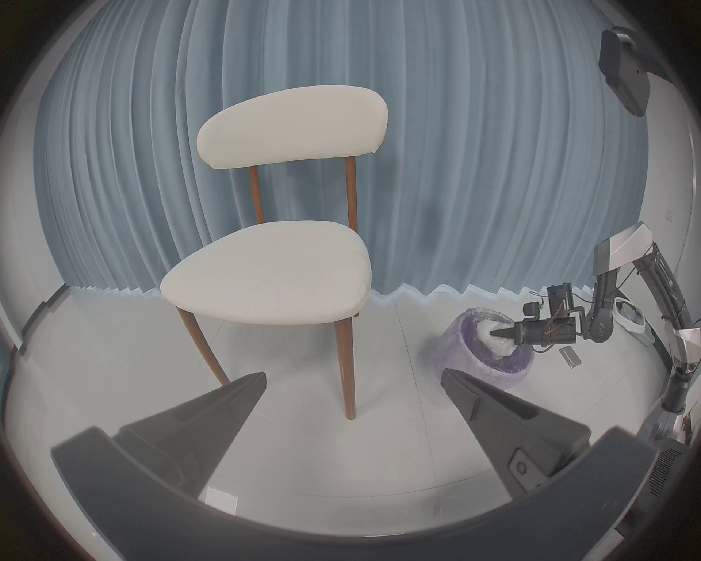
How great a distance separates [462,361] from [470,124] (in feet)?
2.494

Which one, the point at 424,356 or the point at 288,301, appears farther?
the point at 424,356

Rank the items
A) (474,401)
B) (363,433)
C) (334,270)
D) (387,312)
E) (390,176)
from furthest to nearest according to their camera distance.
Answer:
(387,312), (390,176), (363,433), (334,270), (474,401)

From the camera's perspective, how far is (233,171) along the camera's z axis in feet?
1.724

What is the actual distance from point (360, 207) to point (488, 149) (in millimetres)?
573

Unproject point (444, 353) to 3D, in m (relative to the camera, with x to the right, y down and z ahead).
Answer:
(0.249, 0.193, 0.455)

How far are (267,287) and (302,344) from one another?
487 millimetres

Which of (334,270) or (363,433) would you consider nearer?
(334,270)

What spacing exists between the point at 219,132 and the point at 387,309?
2.784 ft

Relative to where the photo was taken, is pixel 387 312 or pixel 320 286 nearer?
pixel 320 286

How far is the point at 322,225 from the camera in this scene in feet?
1.537

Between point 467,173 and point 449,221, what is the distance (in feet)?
0.697

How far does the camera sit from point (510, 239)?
2.352 feet

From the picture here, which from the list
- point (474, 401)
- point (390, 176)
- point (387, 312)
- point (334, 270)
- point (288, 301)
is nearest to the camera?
point (474, 401)

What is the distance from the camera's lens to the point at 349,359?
313mm

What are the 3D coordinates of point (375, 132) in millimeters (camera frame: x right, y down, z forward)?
(52, -313, 333)

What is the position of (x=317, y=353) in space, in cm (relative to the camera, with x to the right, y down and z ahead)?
(-12.0, 26.0, 64.6)

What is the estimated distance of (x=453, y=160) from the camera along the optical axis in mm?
537

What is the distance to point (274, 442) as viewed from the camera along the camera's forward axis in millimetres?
388

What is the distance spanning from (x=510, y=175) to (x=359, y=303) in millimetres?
876

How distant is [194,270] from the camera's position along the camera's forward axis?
0.947 feet

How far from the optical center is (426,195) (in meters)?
0.676

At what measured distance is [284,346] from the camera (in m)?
0.666
